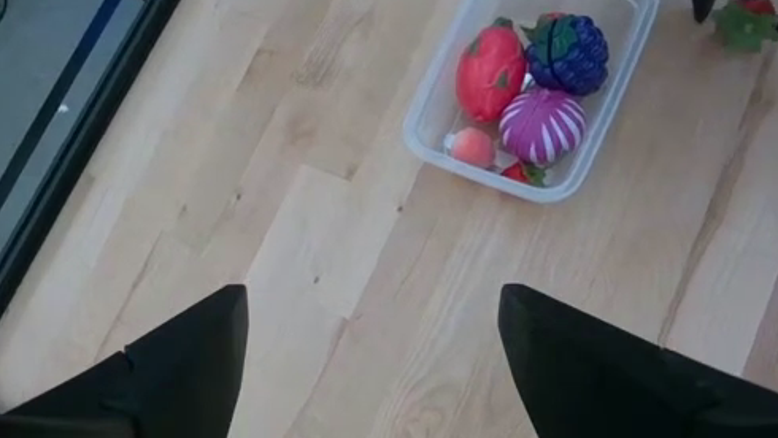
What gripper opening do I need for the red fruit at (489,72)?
45 millimetres
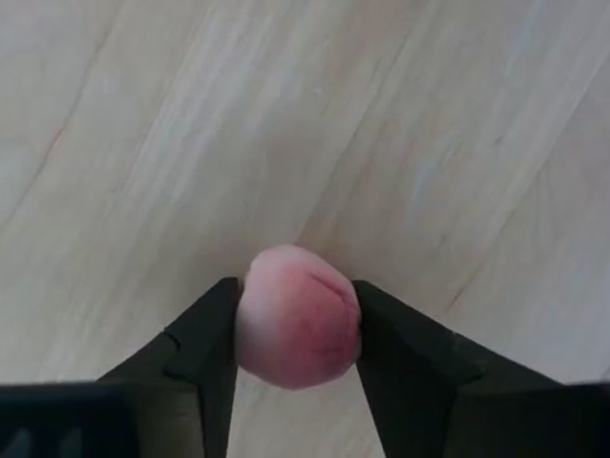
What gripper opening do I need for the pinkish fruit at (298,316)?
27 millimetres
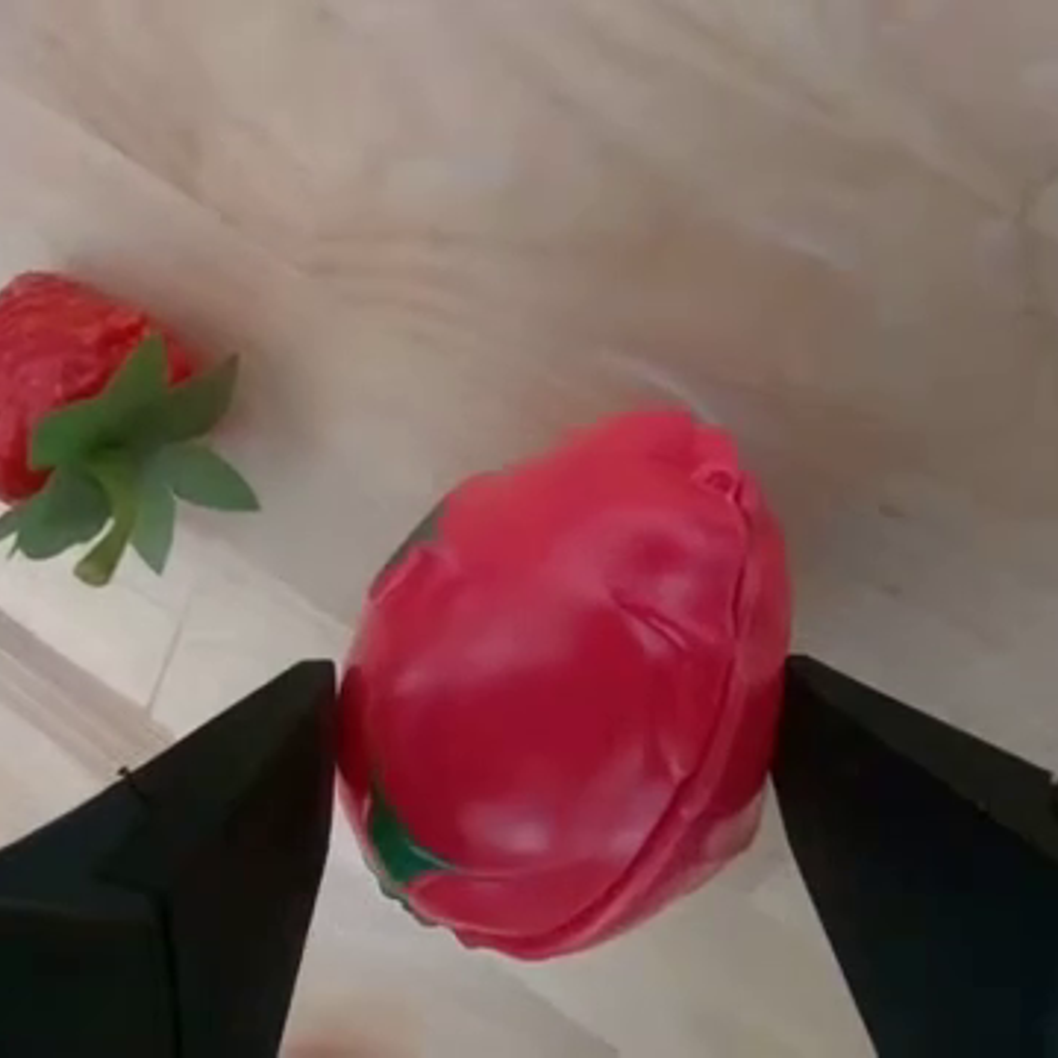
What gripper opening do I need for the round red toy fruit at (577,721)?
50 millimetres
